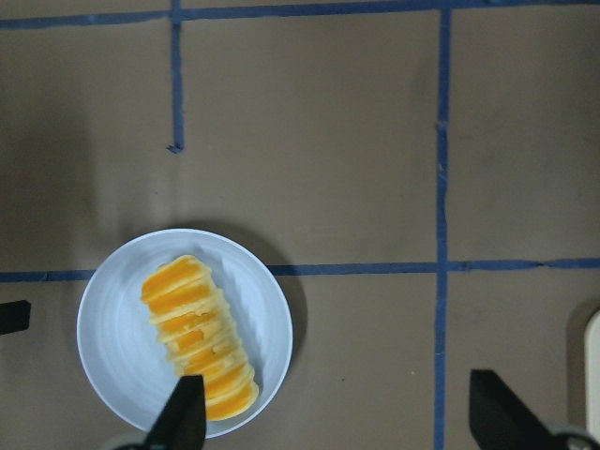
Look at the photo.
[INFO] the bread @ column 199, row 338 forward separation from the fingertips along the gripper's axis: 21.3 cm.
[INFO] the bread @ column 199, row 338 side relative to gripper (left/right): Left.
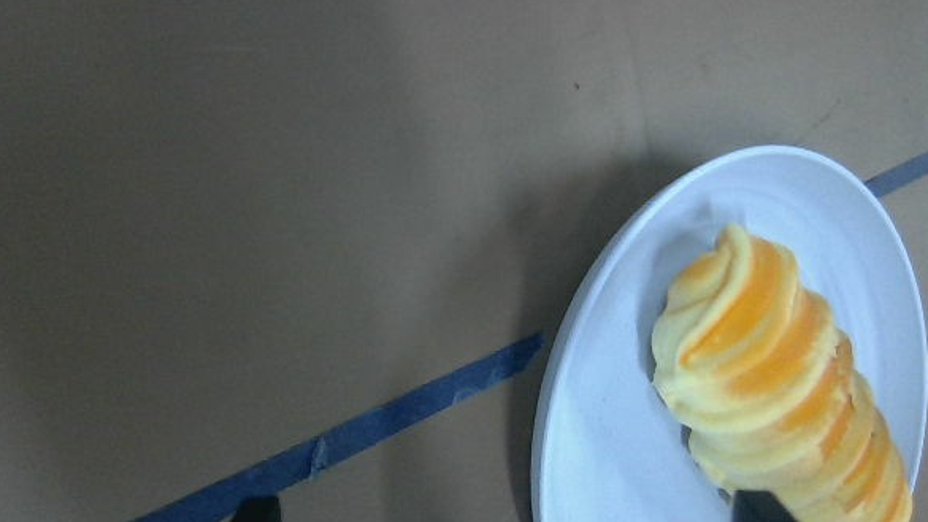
[INFO] the plate @ column 614, row 500 forward separation from the fingertips along the gripper's axis: 8.8 cm.
[INFO] the bread @ column 781, row 389 side relative to gripper (left/right): Right.
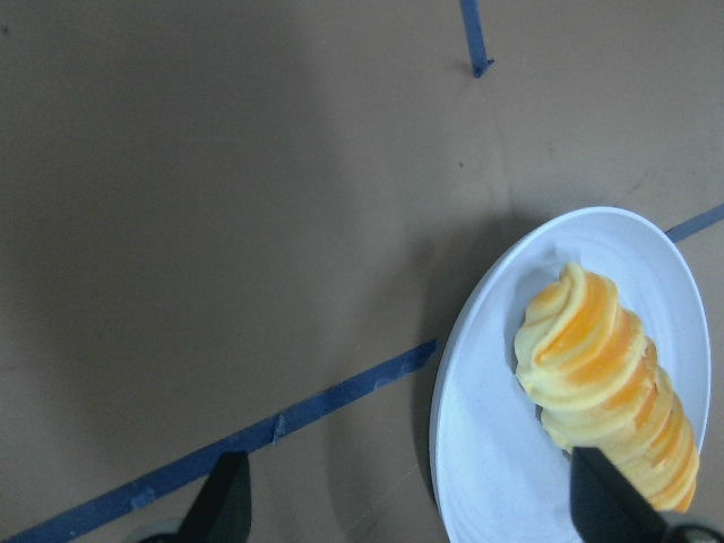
[INFO] the bread @ column 600, row 384 forward separation from the fingertips along the gripper's axis: 6.9 cm.
[INFO] the plate @ column 488, row 453 side relative to gripper (left/right): Right.
